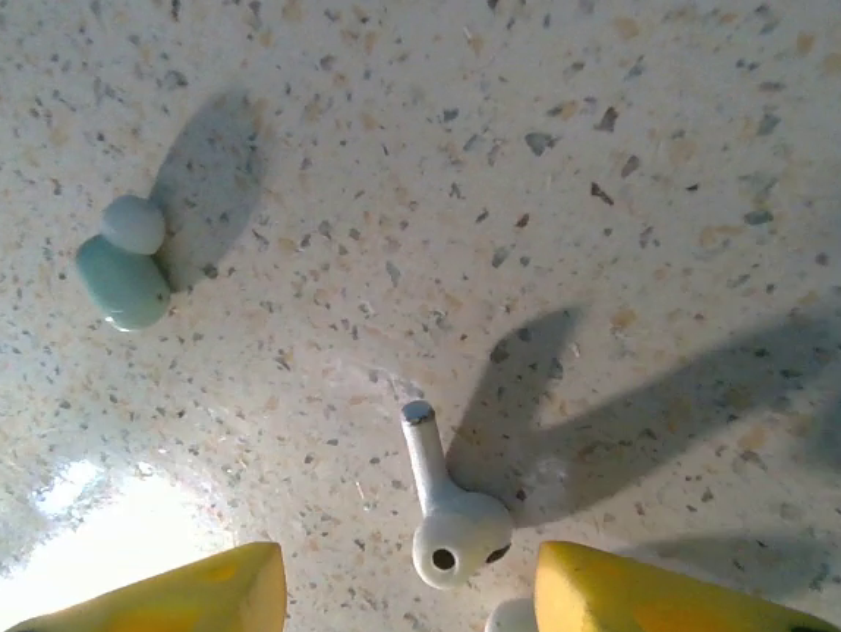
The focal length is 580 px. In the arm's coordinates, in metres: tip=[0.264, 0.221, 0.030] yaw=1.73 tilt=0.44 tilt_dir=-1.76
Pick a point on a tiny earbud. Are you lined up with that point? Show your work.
Tiny earbud: pixel (465, 531)
Spot straight below the gripper: (425, 546)
Gap right in the picture ≈ 0.006 m
Gap up in the picture ≈ 0.002 m
Picture right, in the arm's axes = (cos(yaw), sin(yaw)) = (cos(1.73), sin(1.73)) = (-0.159, 0.987)
Picture up, in the arm's axes = (-sin(yaw), cos(yaw)) = (-0.987, -0.159)
Move = gap right × picture right + gap up × picture up = 0.006 × (-0.159, 0.987) + 0.002 × (-0.987, -0.159) = (-0.003, 0.006) m
New position = tip + move = (0.264, 0.221) + (-0.003, 0.006) = (0.261, 0.227) m
Length of the move = √((-0.003)² + 0.006²) = 0.007 m
Lined up (within 0.02 m)? 0.007 < 0.02, so yes
